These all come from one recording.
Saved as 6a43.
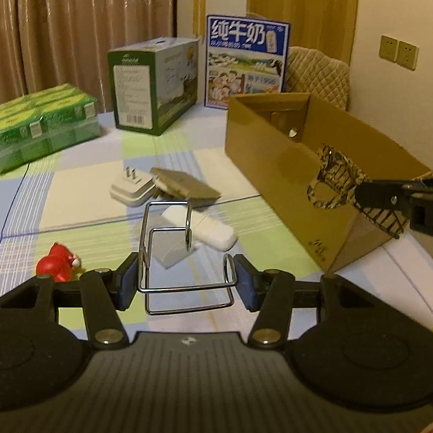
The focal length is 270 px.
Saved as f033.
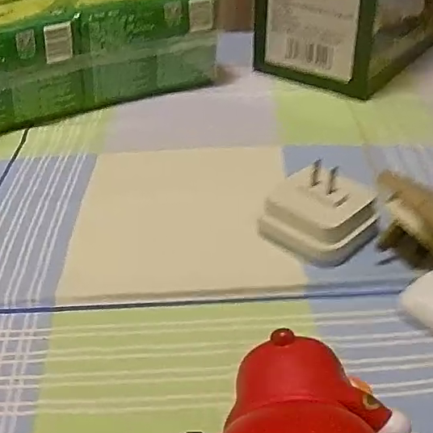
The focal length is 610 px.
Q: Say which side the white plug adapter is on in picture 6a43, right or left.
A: Left.
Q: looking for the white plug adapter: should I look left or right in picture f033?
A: Right.
